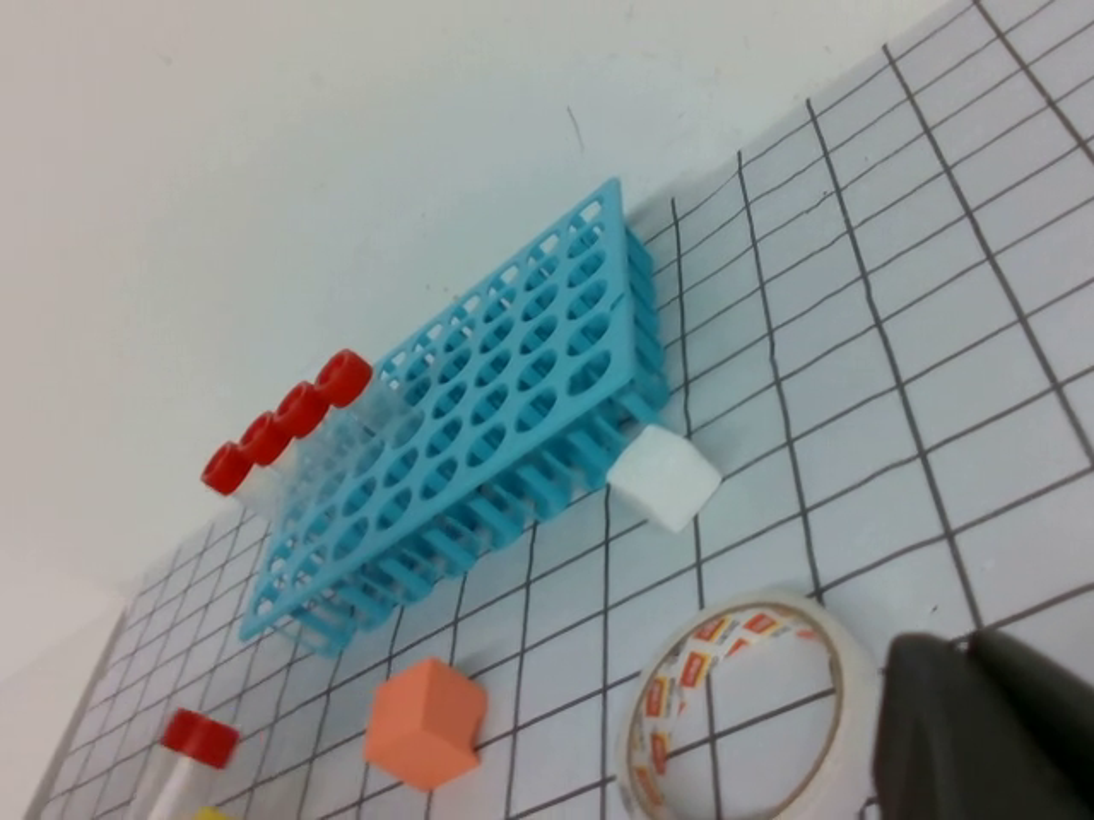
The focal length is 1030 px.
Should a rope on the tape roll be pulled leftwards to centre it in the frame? yes
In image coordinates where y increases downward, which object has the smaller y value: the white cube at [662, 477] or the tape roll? the white cube
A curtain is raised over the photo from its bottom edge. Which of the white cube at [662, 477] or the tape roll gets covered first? the tape roll
